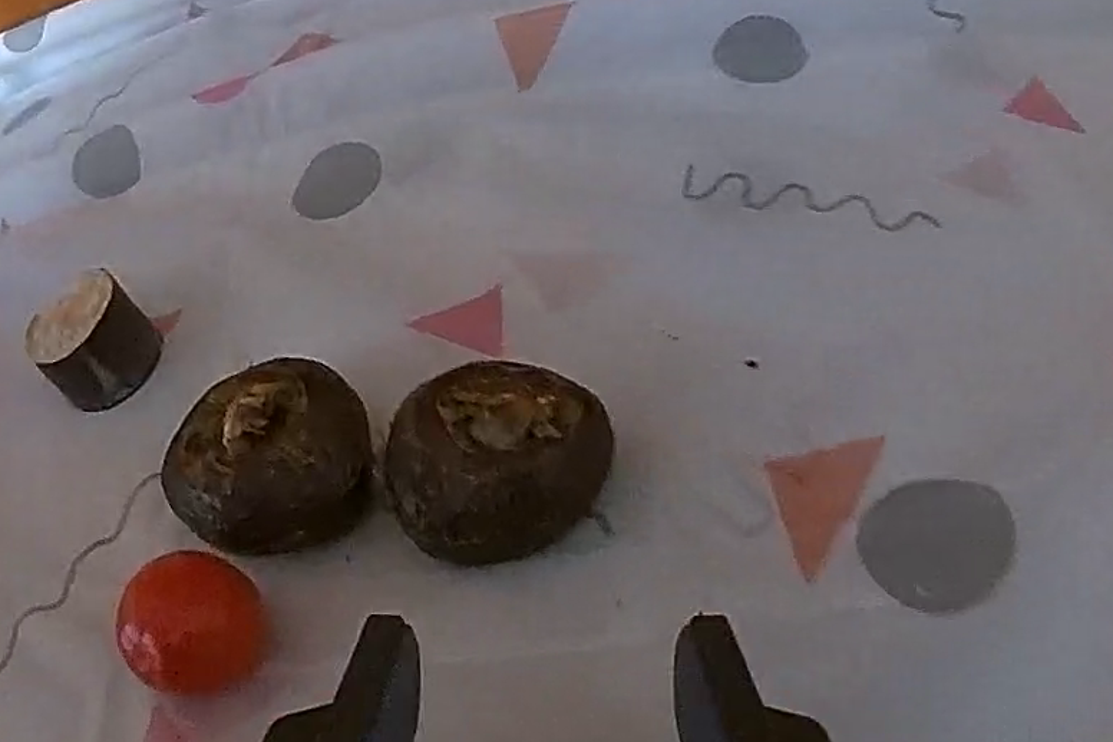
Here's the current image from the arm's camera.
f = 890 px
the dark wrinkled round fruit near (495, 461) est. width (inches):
1.7
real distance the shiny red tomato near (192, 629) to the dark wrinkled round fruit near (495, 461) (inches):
2.5
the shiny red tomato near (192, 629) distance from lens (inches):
5.8
